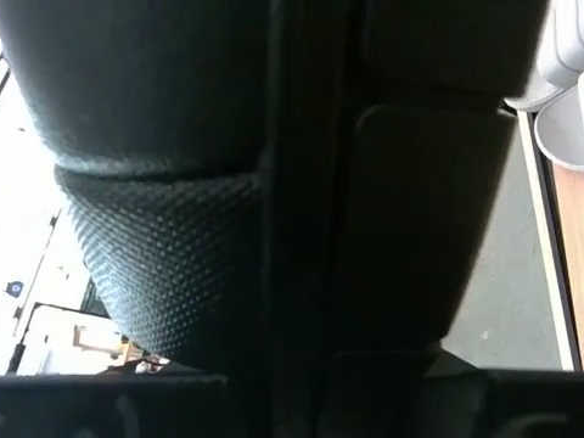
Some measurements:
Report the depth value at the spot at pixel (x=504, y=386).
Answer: 3.7 cm
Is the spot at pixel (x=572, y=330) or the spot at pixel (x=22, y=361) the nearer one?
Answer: The spot at pixel (x=572, y=330)
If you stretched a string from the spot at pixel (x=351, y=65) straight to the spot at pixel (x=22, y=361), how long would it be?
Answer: 369.2 cm
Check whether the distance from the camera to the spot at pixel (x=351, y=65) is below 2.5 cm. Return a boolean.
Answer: False
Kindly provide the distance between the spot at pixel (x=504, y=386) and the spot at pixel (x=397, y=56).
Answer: 3.6 cm
